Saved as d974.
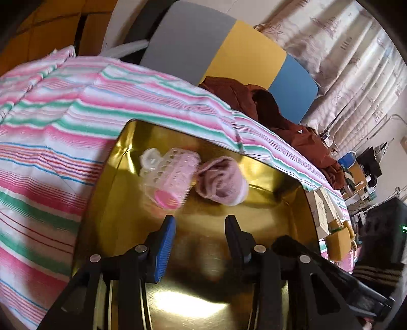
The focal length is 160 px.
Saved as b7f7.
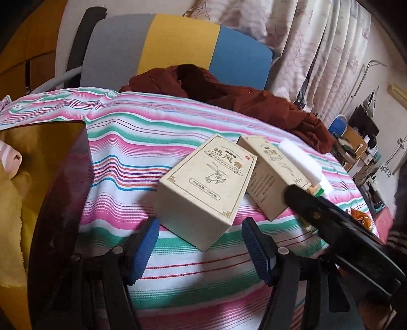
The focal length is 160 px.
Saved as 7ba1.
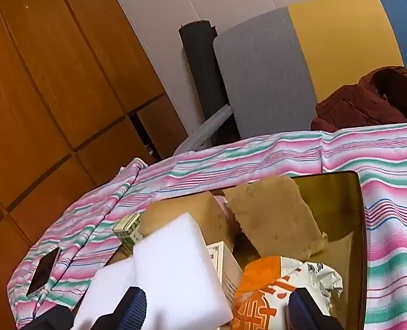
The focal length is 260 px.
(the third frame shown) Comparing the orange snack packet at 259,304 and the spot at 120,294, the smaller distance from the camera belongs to the orange snack packet at 259,304.
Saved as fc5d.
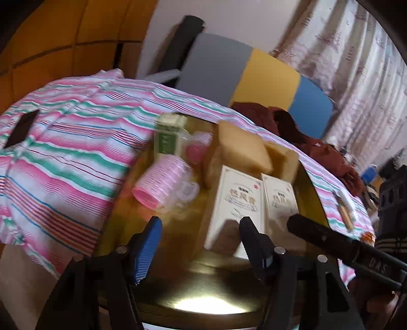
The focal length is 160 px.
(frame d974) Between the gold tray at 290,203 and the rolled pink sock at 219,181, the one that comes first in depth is the rolled pink sock.
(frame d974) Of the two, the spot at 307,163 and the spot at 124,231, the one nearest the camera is the spot at 124,231.
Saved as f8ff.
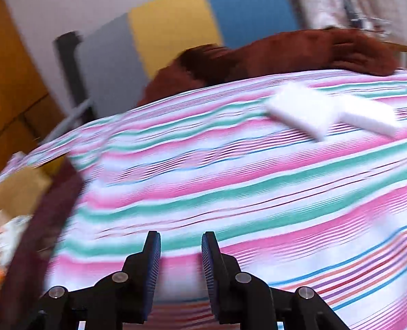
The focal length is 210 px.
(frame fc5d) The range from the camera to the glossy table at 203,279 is 0.131 m.
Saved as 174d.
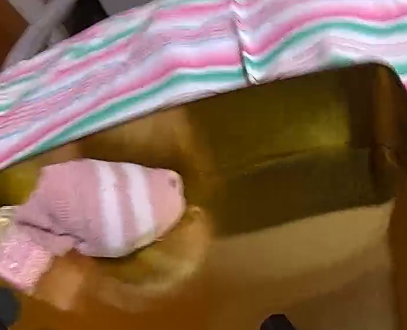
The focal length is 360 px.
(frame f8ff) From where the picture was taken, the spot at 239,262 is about 0.137 m away.
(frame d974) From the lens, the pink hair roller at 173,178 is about 0.143 m away.
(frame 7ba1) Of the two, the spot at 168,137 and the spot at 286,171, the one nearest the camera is the spot at 286,171.
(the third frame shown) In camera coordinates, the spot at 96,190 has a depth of 0.837 m.
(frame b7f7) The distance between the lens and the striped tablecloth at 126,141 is 0.170 m.
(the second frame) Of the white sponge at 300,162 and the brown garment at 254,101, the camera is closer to the white sponge.
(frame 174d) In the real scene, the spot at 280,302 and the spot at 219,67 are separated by 0.175 m, point to point.
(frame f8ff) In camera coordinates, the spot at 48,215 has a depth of 0.189 m.
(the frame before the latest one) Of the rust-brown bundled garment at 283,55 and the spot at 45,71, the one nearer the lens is the rust-brown bundled garment at 283,55.
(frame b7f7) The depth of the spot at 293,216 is 0.179 m.
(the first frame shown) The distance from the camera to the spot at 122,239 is 0.122 m.
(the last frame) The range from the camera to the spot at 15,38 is 1.186 m.
